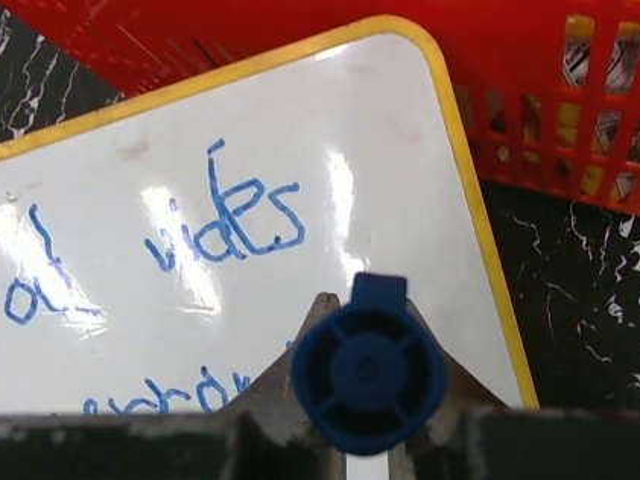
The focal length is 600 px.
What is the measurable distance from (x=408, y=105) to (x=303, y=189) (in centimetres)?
4.8

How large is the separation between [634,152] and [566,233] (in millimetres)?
78

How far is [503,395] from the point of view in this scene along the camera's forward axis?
0.23m

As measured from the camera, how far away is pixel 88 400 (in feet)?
0.84

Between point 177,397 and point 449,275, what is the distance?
121 mm

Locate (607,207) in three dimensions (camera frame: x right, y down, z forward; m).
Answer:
(0.143, -0.016, 0.284)

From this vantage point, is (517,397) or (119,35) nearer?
(517,397)

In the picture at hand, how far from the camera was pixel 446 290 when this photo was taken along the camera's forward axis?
8.60 inches

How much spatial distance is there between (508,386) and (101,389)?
0.17 m

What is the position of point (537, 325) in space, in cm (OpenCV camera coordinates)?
(10.8, 4.3, 28.8)

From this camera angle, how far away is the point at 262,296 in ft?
0.76

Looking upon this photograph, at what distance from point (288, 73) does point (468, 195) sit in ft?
0.25

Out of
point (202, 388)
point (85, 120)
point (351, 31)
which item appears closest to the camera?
point (351, 31)

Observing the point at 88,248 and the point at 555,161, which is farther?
the point at 555,161

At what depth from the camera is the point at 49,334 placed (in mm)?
250

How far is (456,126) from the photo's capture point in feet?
0.67

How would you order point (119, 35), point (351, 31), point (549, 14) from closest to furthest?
point (549, 14) < point (351, 31) < point (119, 35)

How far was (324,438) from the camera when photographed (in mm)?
71

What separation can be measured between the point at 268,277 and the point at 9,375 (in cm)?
12.0

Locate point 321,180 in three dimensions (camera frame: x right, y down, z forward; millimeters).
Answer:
(1, -22, 216)

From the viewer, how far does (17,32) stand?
1.756ft

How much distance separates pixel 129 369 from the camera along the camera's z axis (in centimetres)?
24.9

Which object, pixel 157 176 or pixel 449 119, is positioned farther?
pixel 157 176
